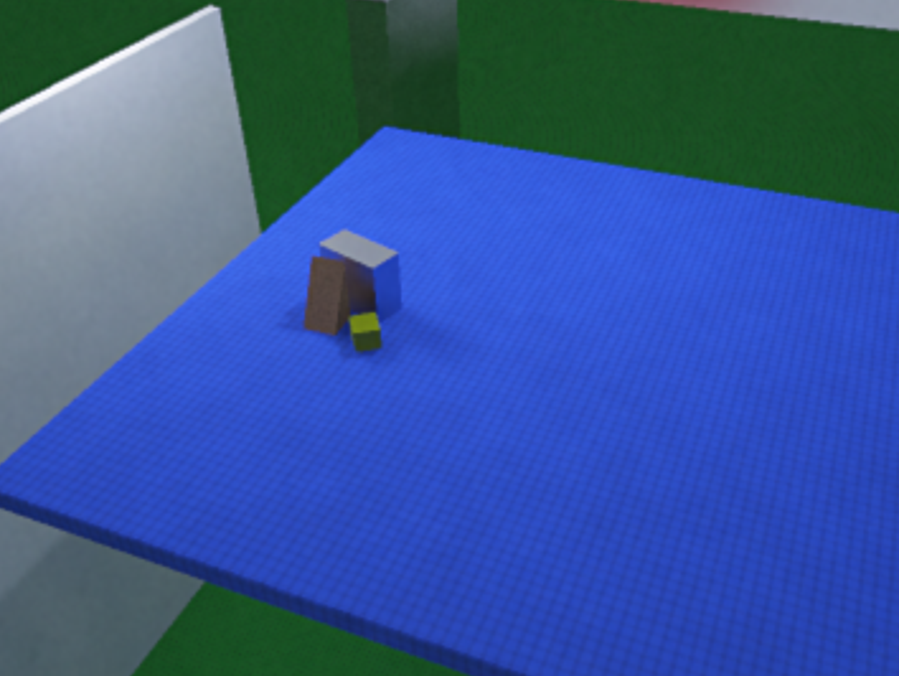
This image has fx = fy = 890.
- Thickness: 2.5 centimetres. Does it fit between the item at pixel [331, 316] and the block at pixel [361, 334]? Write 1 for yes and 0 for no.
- 0
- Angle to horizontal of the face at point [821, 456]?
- 0°.
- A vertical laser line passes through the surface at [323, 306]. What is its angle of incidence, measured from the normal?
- 62°.
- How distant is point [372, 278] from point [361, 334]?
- 7.2 centimetres.
